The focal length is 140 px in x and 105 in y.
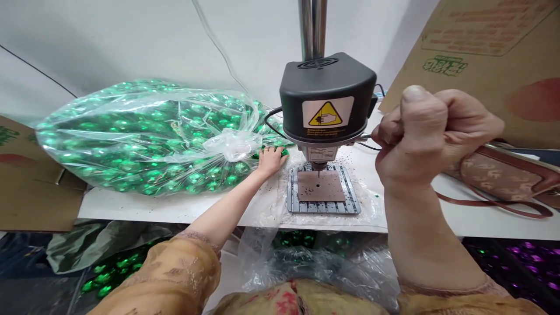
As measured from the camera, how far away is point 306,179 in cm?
38.9

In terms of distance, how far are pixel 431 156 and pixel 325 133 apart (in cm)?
7.9

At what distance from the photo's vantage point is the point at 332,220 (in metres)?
0.32

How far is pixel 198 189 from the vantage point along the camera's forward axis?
0.42 m

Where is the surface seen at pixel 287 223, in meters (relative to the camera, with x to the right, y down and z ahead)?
(0.024, 0.215, 0.338)

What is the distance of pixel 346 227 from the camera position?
12.28 inches

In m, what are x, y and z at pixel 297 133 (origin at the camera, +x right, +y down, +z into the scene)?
(0.021, -0.033, 0.144)

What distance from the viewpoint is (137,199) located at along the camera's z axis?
1.675 feet

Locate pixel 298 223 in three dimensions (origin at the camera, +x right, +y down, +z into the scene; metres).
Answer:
(0.049, 0.213, 0.336)

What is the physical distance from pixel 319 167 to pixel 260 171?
173mm

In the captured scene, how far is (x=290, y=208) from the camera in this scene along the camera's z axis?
0.34 meters

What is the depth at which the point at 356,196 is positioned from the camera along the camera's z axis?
33.8cm

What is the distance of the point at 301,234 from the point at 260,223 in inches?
15.24

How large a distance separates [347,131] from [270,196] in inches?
13.61

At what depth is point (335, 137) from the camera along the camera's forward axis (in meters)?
0.13

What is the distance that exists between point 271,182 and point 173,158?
0.29m

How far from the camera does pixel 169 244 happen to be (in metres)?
0.21
